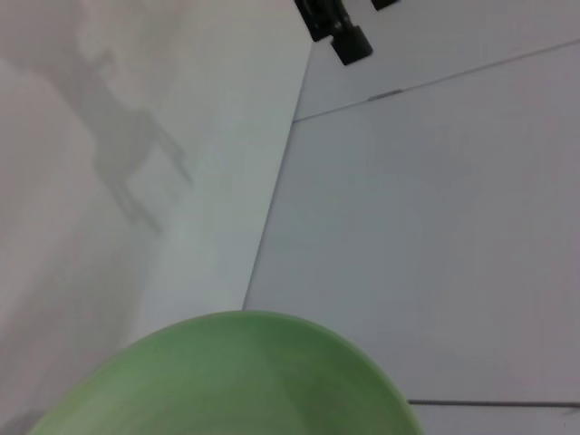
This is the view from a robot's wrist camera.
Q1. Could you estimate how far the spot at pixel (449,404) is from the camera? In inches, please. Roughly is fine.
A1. About 17 in.

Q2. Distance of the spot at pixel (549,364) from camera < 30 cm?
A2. Nope.

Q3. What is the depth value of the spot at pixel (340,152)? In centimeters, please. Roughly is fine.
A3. About 70 cm.

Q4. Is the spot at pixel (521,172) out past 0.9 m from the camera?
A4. Nope.

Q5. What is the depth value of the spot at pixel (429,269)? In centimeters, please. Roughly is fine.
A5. About 53 cm.

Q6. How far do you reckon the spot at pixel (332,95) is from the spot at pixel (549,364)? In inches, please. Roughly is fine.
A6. About 19 in.

